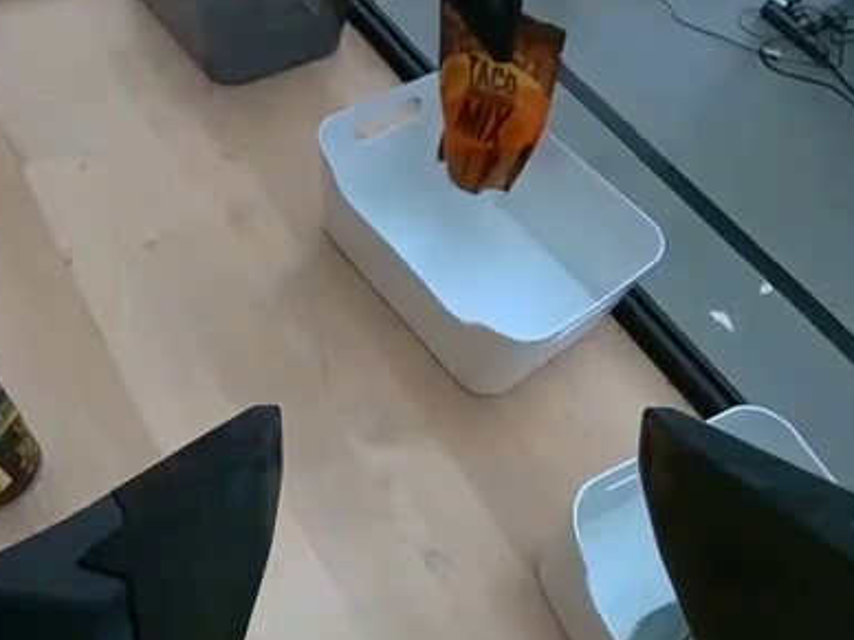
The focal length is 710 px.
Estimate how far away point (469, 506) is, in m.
0.396
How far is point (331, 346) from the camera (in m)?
0.442
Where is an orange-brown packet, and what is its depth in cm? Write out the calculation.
Position in the image: (494, 93)
Endpoints: (442, 96), (549, 111)
Apparent span = sqrt((549 - 442)^2 + (111 - 96)^2) = 108 px
Physical span: about 6.3 cm
Depth = focal length * physical span / apparent span = 710 * 6.3 / 108 = 41.4 cm
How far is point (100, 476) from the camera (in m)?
0.377
